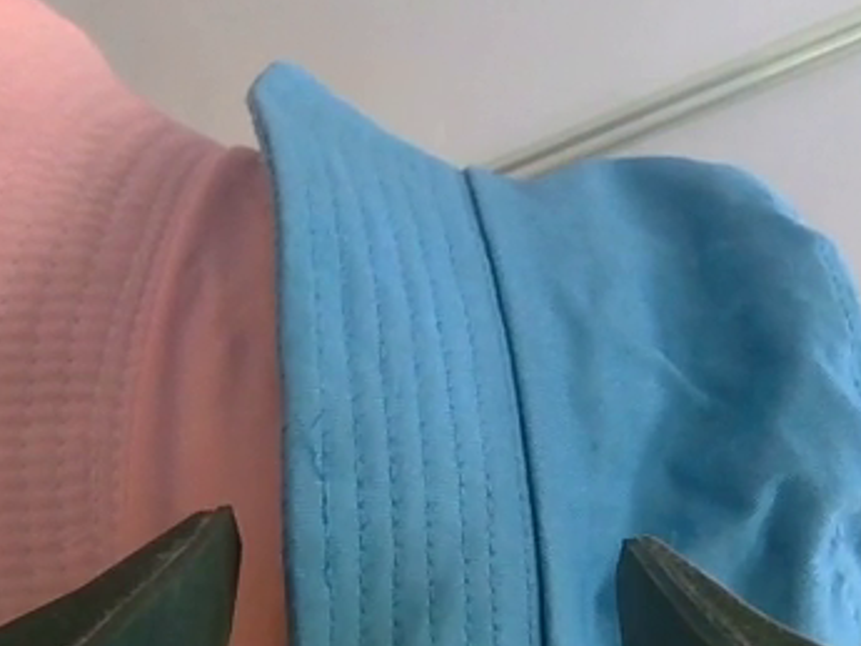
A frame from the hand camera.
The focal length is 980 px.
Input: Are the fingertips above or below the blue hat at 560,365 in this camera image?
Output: The fingertips appear below the blue hat at 560,365 in the camera image.
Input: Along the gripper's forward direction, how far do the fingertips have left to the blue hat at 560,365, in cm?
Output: Around 4.7 centimetres to go.
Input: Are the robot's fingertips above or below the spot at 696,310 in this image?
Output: The robot's fingertips appear below the spot at 696,310 in the image.
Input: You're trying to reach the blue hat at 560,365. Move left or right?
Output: Going by the photo, right.
